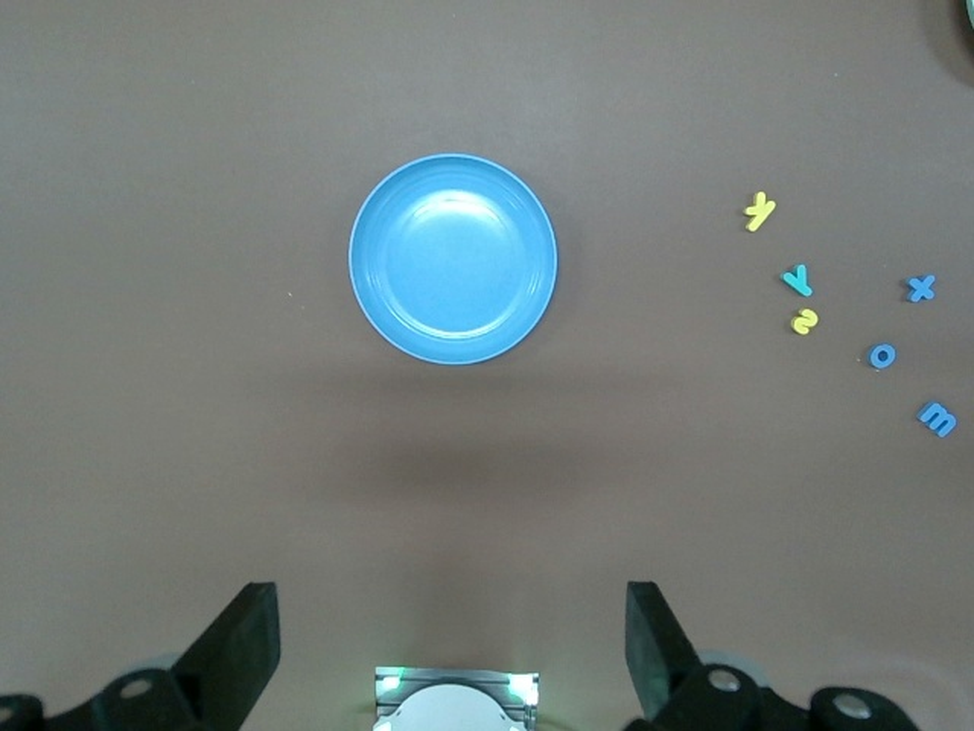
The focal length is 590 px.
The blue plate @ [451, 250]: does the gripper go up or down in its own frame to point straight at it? Up
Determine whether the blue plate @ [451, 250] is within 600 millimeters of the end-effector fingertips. Yes
